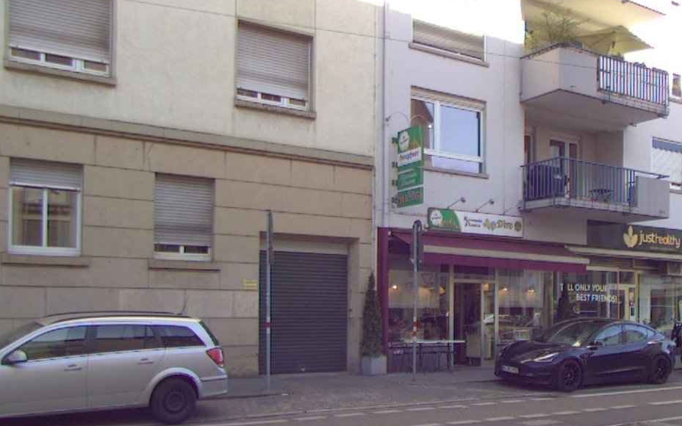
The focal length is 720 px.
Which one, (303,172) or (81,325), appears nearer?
(81,325)

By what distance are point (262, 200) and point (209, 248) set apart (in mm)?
1506

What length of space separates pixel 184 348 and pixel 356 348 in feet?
20.9

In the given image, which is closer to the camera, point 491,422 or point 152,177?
point 491,422

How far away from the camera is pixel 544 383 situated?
1444cm

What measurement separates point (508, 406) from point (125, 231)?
7.82 m

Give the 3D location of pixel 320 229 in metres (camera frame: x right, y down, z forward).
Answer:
(-0.44, 0.36, 16.12)

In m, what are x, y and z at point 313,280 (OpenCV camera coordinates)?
(-0.61, 1.46, 16.32)

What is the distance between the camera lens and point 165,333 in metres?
10.5

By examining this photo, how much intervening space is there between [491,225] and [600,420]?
31.9 ft

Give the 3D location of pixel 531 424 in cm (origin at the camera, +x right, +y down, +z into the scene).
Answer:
(243, 258, 885)

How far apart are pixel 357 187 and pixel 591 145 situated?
925 centimetres

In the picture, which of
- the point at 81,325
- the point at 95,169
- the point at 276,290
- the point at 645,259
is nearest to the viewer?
the point at 81,325

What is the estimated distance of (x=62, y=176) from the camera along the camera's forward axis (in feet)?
45.5

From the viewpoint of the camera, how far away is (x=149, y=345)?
10.3 meters

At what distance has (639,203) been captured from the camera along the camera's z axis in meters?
19.2

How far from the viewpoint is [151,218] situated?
573 inches

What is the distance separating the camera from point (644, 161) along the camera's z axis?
21.6m

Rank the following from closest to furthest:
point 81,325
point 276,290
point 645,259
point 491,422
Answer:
point 491,422 < point 81,325 < point 276,290 < point 645,259

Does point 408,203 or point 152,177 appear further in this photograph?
point 408,203

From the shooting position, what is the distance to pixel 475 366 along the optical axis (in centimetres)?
1656

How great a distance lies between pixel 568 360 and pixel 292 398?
19.6 feet

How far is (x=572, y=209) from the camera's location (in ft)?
64.6
